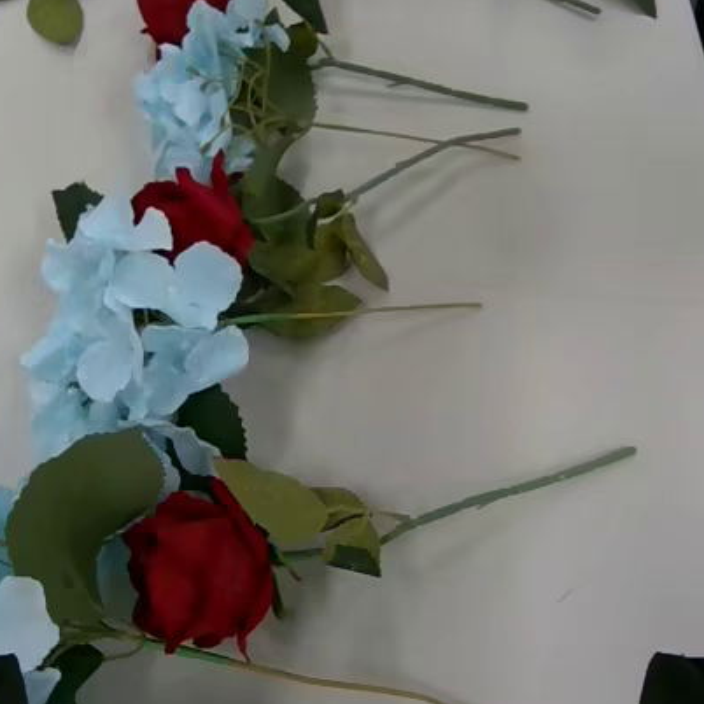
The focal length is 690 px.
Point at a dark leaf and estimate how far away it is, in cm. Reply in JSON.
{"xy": [67, 209], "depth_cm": 42.2}
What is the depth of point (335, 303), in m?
0.444
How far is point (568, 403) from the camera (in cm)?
44.8
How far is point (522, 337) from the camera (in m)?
0.466
